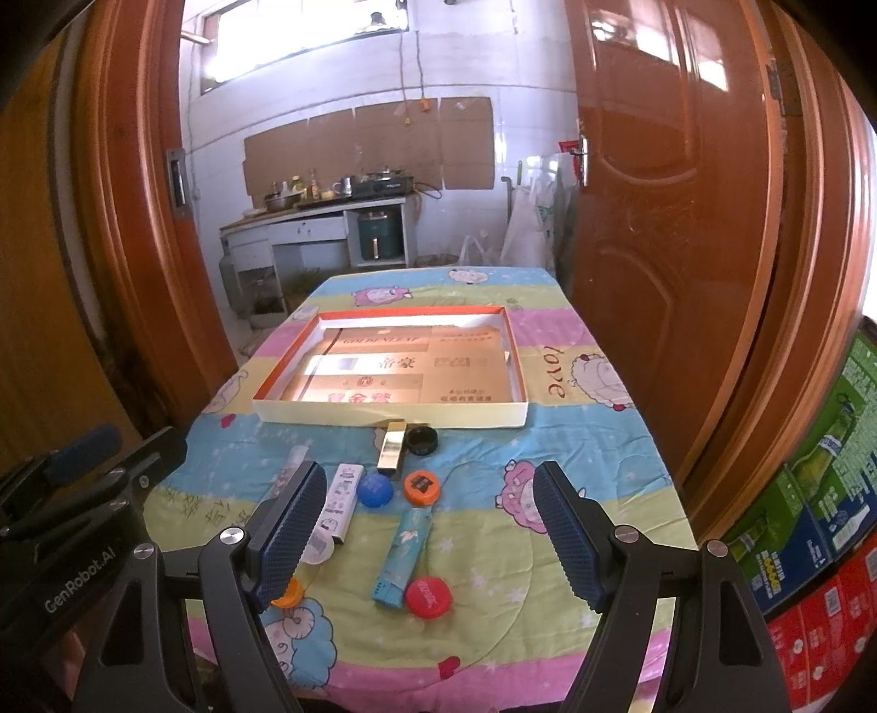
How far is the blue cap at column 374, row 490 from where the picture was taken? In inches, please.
Approx. 10 in
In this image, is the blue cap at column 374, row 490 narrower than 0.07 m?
Yes
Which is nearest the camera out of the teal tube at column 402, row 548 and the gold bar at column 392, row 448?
The teal tube
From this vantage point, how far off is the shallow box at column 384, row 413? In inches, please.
Approx. 13 in
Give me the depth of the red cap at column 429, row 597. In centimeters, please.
Approx. 19 cm
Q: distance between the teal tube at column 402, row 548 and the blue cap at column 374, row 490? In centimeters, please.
Approx. 6 cm
